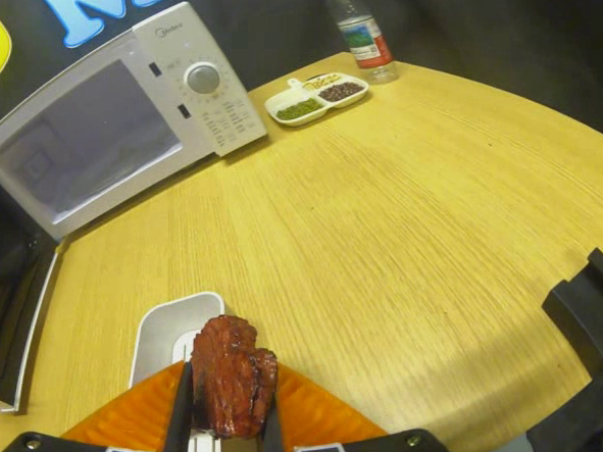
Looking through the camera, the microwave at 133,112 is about 0.366 m away.
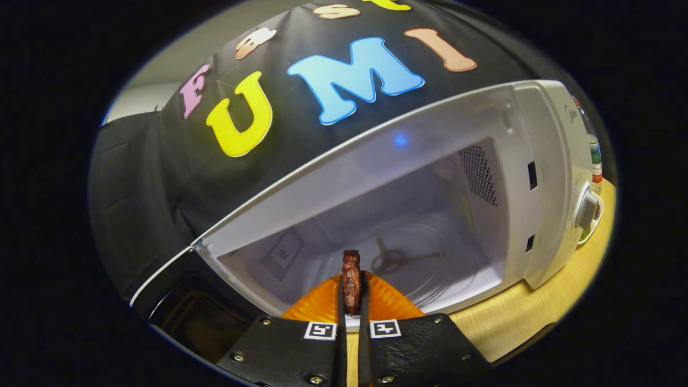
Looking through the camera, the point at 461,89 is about 0.377 m away.
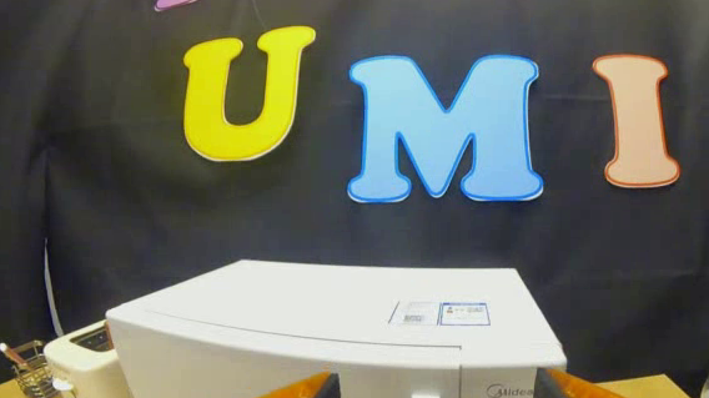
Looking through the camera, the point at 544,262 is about 0.633 m away.
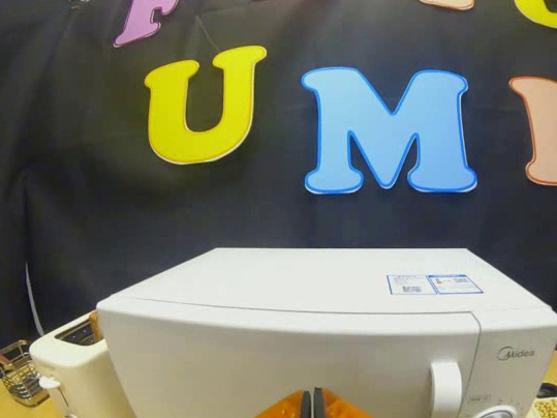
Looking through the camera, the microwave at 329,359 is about 0.206 m away.
